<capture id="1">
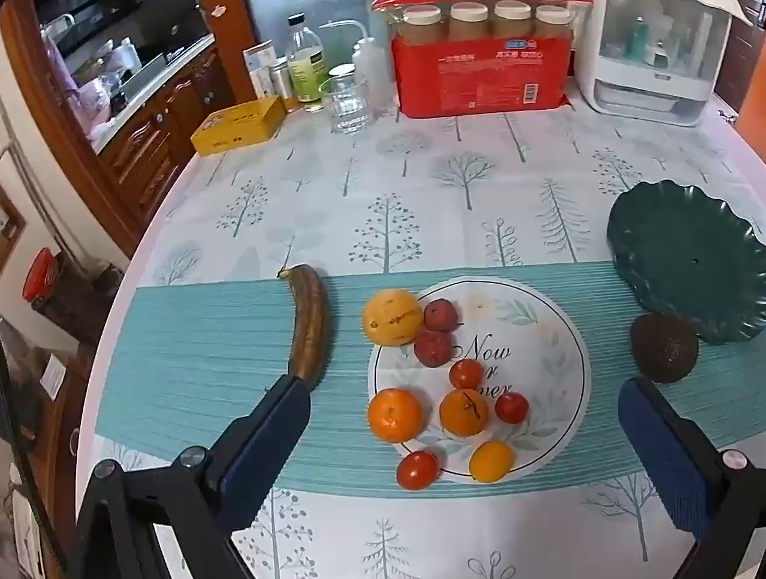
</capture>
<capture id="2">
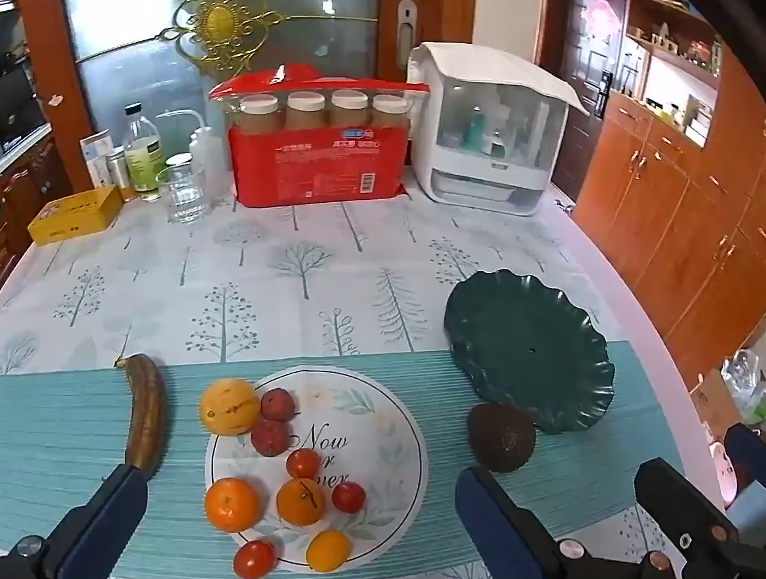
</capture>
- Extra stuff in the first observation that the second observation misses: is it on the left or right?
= left
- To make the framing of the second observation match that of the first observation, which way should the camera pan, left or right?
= left
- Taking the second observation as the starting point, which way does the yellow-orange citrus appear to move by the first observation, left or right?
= right
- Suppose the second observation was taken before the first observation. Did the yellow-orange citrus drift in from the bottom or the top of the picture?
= the bottom
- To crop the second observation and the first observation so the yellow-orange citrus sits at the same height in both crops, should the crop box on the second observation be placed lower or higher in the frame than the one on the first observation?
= lower
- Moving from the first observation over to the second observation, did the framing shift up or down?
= up
